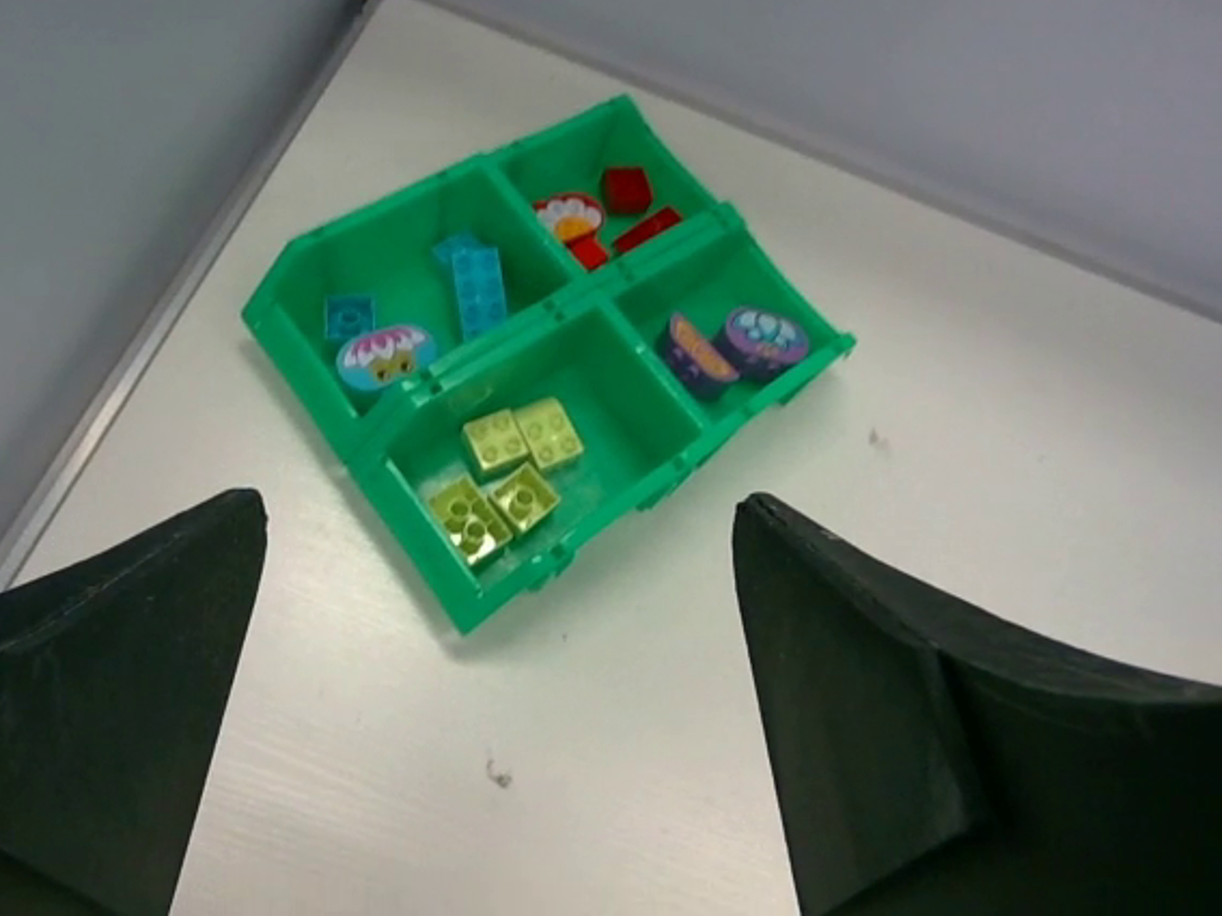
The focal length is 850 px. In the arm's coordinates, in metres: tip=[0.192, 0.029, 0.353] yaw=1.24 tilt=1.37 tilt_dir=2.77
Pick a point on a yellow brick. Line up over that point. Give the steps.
Yellow brick: at (548, 432)
Where the gripper would land: (378, 740)
Gap right in the image: about 0.087 m
Gap up in the image: about 0.180 m
Image right, in the arm's axes = (cos(yaw), sin(yaw)) = (cos(1.24), sin(1.24)) = (0.325, 0.946)
Image up, in the arm's axes = (-sin(yaw), cos(yaw)) = (-0.946, 0.325)
Move = gap right * image right + gap up * image up = 0.087 * (0.325, 0.946) + 0.180 * (-0.946, 0.325) = (-0.142, 0.141) m
Target = tip + move = (0.192, 0.029) + (-0.142, 0.141) = (0.050, 0.170) m
Distance to move = sqrt((-0.142)^2 + 0.141^2) = 0.200 m
Lined up already (within 0.02 m)? 0.200 >= 0.02, so no
